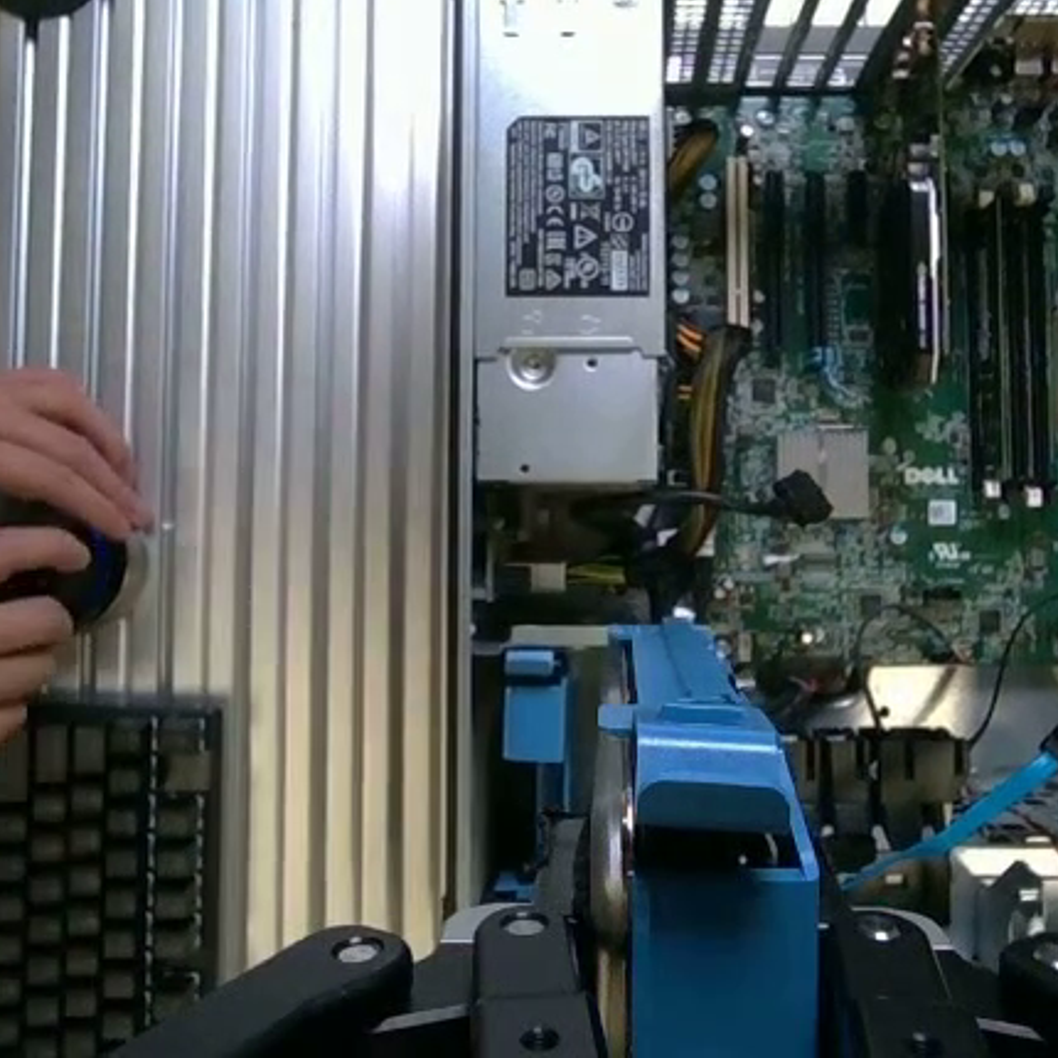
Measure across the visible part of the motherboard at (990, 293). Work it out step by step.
True span ≈ 27.4 cm
Edge pixels: (978, 92), (1012, 632)
Apparent span = √((1012 - 978)² + (632 - 92)²) = 541 px
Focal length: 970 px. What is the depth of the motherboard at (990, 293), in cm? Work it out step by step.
Distance from the camera = focal length · true span / apparent span = 970 · 27.4 / 541 = 49.1 cm
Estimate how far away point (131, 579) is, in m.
0.498
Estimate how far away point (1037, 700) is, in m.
0.488
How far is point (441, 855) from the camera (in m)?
0.501
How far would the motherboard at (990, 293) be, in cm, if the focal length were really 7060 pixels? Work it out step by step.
Distance from the camera = focal length · true span / apparent span = 7060 · 27.4 / 541 = 357.6 cm
